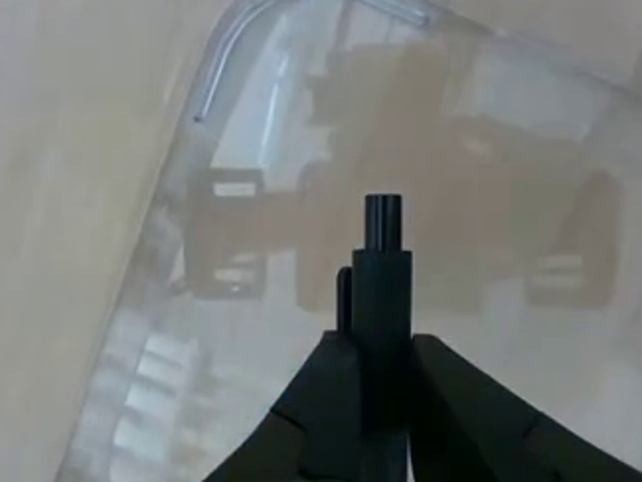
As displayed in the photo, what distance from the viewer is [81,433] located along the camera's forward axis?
164 millimetres

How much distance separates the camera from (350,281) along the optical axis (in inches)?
4.25

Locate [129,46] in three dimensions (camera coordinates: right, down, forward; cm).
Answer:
(-4.3, -4.4, 14.4)

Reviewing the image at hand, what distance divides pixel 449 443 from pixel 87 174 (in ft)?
0.368

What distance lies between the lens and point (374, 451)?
93 mm

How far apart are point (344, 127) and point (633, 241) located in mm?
70

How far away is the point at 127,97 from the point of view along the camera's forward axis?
147mm

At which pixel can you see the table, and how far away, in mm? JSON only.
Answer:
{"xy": [24, 291], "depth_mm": 158}

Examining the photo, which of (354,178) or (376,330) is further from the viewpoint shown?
(354,178)

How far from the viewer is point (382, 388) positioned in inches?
3.83

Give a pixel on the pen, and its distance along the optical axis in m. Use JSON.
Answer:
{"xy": [380, 321], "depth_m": 0.102}

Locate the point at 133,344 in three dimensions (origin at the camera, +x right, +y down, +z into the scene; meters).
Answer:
(-0.046, 0.026, 0.158)

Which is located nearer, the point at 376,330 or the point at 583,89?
the point at 376,330

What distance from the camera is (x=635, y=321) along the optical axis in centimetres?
14.7

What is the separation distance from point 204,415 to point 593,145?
112 mm

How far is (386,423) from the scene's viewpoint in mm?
96

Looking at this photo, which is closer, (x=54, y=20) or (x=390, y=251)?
(x=390, y=251)

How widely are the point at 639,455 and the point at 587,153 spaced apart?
76mm

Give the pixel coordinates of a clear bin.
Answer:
(479, 212)

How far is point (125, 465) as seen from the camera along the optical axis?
165mm
